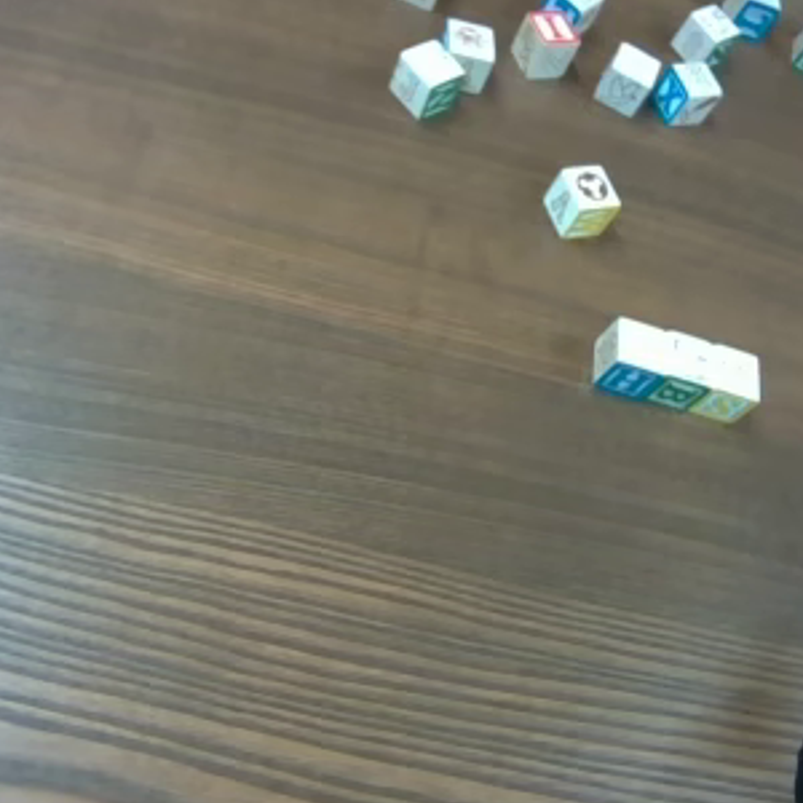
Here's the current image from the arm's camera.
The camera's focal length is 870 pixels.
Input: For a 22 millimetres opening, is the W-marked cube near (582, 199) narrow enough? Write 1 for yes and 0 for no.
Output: 0
